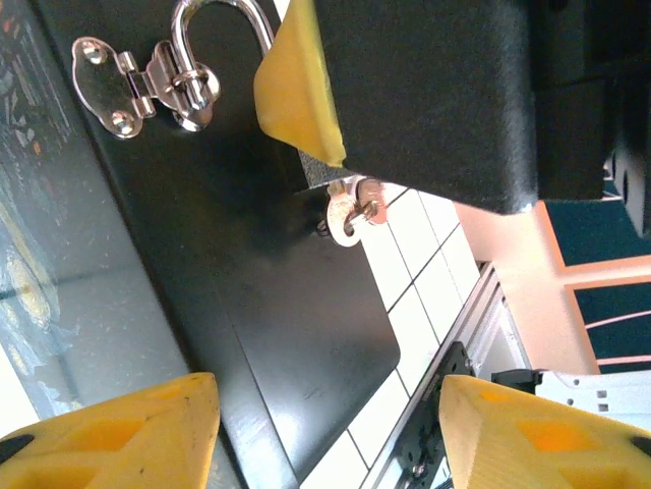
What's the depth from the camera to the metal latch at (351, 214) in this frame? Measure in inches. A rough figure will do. Around 5 in.
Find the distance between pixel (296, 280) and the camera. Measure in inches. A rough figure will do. Around 5 in.
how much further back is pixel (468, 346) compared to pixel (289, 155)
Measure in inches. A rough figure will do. Around 18 in.
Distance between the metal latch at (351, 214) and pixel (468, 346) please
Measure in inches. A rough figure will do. Around 21 in.
